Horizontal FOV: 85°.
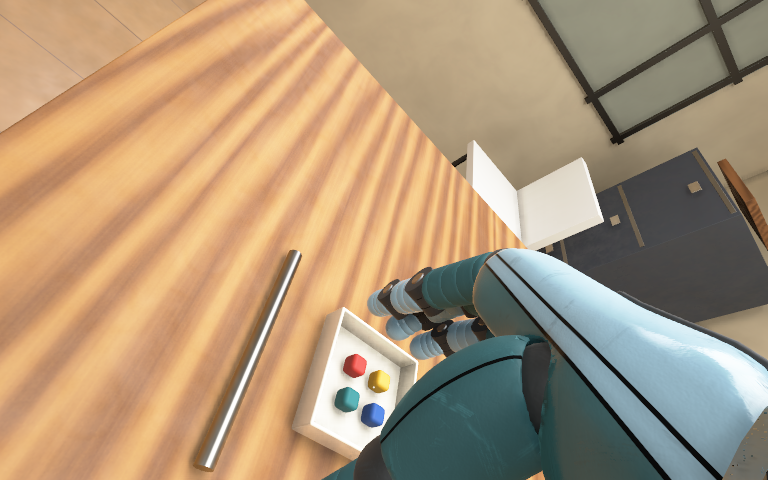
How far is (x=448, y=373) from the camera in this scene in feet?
0.266

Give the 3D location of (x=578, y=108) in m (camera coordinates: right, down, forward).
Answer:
(1.128, -0.763, 2.435)

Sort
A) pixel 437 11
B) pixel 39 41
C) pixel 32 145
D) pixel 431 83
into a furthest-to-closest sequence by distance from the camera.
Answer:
pixel 431 83 > pixel 437 11 > pixel 39 41 > pixel 32 145

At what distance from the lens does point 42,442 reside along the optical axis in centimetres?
25.9

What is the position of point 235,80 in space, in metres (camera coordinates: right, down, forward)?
(-0.185, -0.198, 0.522)

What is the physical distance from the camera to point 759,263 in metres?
1.846

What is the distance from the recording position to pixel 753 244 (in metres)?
1.782

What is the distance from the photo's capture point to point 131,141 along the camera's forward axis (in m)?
0.385

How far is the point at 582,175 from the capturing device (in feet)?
6.561

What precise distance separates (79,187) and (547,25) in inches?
92.70

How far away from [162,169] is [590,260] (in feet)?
6.819

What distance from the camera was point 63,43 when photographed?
1.218m

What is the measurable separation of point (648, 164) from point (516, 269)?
3.016 metres

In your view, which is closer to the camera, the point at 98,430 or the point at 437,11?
the point at 98,430

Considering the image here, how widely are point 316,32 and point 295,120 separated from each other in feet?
0.790

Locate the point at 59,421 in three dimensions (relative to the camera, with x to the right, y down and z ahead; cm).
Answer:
(-20.8, 11.6, 26.9)

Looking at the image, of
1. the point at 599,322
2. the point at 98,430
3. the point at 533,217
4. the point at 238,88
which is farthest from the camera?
the point at 533,217

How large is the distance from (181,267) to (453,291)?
311mm

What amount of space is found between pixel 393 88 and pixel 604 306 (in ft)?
8.610

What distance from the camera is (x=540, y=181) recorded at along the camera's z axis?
2196mm

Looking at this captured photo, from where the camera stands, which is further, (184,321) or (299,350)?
(299,350)

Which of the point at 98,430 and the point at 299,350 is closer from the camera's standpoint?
the point at 98,430

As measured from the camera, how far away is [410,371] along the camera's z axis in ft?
1.657
